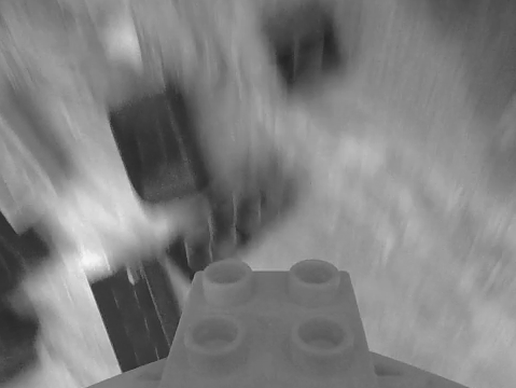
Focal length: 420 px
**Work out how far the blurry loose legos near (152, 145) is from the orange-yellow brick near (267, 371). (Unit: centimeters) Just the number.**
15.6

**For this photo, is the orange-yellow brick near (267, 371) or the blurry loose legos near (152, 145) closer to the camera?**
orange-yellow brick

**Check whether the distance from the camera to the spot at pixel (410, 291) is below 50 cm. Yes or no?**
Yes.

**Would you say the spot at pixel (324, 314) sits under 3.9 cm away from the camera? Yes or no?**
No.

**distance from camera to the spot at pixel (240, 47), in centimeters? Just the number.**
20.9

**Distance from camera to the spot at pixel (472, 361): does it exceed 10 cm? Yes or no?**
Yes.

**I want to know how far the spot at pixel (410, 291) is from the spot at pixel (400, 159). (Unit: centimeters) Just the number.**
6.7

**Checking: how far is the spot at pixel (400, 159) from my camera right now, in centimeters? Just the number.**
20.3

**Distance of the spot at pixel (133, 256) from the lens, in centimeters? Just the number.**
22.9

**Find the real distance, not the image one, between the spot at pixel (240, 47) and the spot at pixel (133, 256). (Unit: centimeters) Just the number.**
12.3

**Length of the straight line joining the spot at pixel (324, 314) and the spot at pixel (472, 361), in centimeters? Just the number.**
17.6

